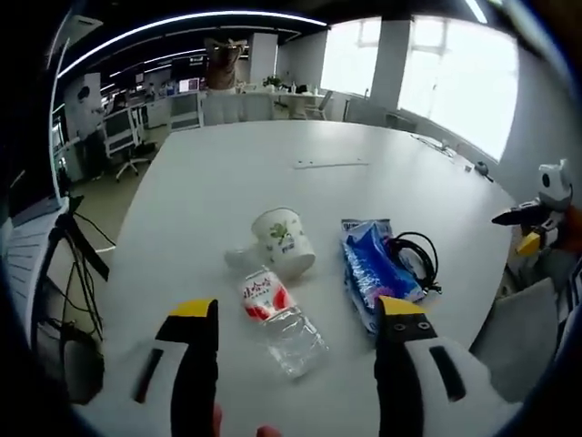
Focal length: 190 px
**Question:** How wide is the white paper cup at (277, 229) from the gripper's point of view?
**Answer:** ~60 millimetres

**Question:** Looking at this picture, how long is the white paper cup at (277, 229)?
**Answer:** ~100 millimetres

**Question:** In this picture, how far from the camera is the blue packet at (373, 277)?
**Answer:** ~237 millimetres

**Question:** Find the distance between the bottle at (294, 341) and the blue packet at (373, 277).
**Answer:** ~133 millimetres

